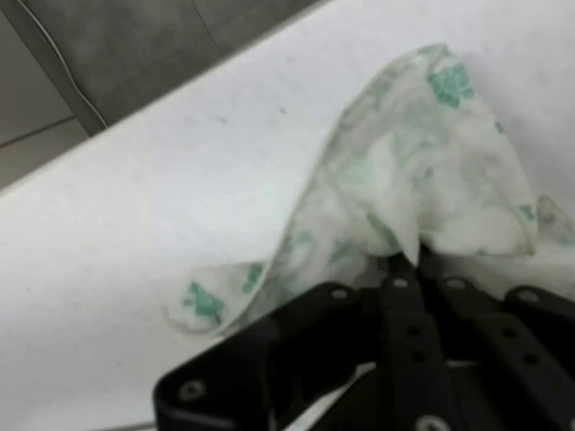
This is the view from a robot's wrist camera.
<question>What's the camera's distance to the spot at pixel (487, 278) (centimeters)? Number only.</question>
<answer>14.4</answer>
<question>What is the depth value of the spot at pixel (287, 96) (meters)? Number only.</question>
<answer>0.156</answer>
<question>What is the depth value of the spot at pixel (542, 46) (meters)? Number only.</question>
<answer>0.124</answer>
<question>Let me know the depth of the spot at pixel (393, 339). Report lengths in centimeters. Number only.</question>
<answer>9.3</answer>
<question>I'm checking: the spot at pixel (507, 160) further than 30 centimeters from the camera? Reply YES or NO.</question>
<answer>NO</answer>
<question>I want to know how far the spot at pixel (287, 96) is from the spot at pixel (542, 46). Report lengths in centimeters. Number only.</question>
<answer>8.2</answer>
